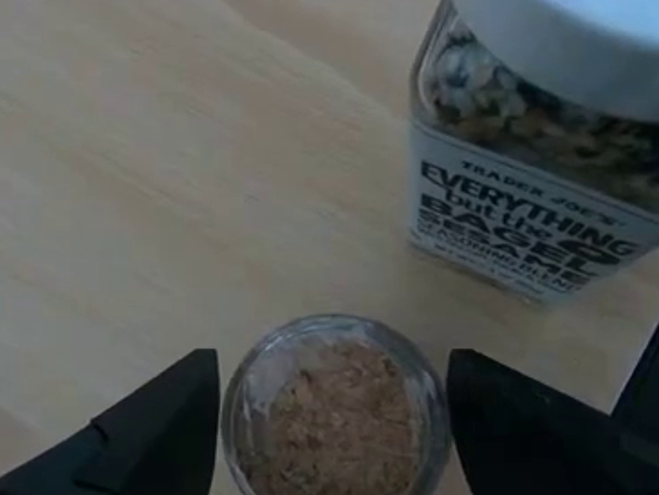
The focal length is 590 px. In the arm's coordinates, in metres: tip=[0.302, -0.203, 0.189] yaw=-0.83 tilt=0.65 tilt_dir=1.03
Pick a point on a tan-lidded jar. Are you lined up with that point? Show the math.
Tan-lidded jar: at (338, 430)
Spot straight below the gripper: (333, 370)
Offset right in the picture ~ 0.003 m
Offset up in the picture ~ -0.011 m
Picture right, in the arm's axes = (cos(yaw), sin(yaw)) = (cos(-0.83), sin(-0.83)) = (0.675, -0.738)
Picture up, in the arm's axes = (-sin(yaw), cos(yaw)) = (0.738, 0.675)
Move = offset right * picture right + offset up * picture up = 0.003 * (0.675, -0.738) + (-0.011) * (0.738, 0.675) = (-0.006, -0.010) m
Goal = tip + move = (0.302, -0.203) + (-0.006, -0.010) = (0.296, -0.213) m
Distance to move = sqrt((-0.006)**2 + (-0.010)**2) = 0.012 m
Lined up (within 0.02 m)? 0.012 < 0.02, so yes
